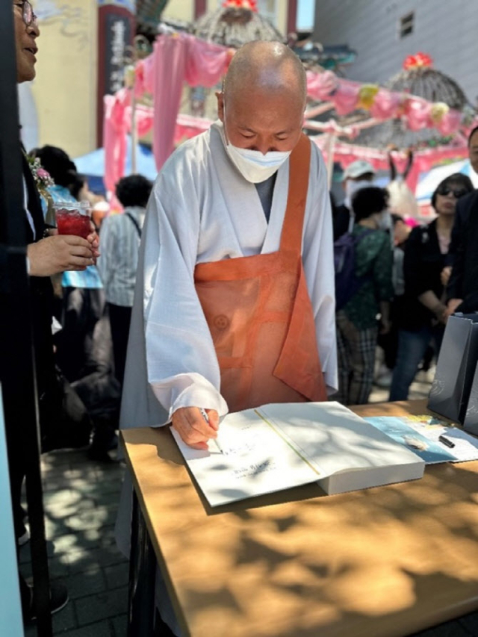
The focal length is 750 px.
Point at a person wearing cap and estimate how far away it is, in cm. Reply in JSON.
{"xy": [351, 187], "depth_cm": 390.3}
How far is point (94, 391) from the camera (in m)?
2.606
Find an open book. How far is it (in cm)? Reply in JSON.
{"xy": [297, 452], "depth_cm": 148.8}
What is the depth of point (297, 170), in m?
1.795
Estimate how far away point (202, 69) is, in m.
4.606
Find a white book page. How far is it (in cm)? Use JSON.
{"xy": [336, 437], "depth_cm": 153.0}
